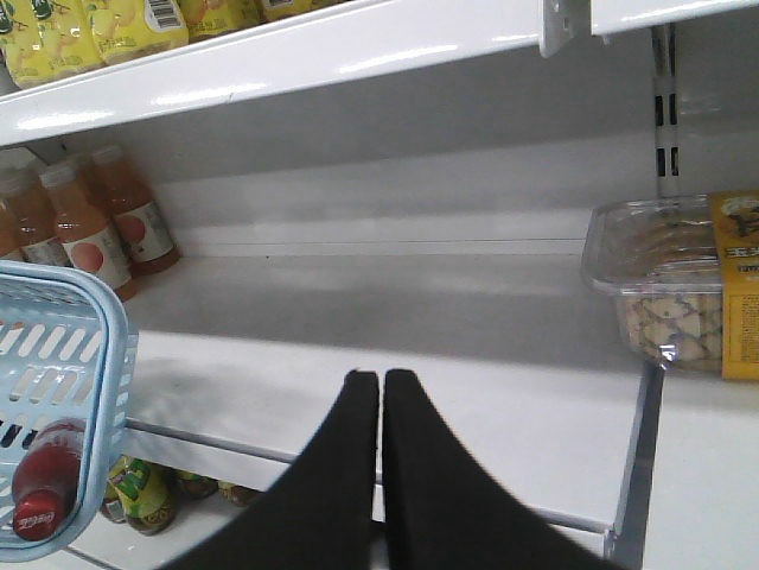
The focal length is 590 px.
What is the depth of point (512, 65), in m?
0.58
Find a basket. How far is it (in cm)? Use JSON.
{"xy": [67, 339], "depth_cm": 53.6}
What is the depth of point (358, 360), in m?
0.57
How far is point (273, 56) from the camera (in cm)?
28.2
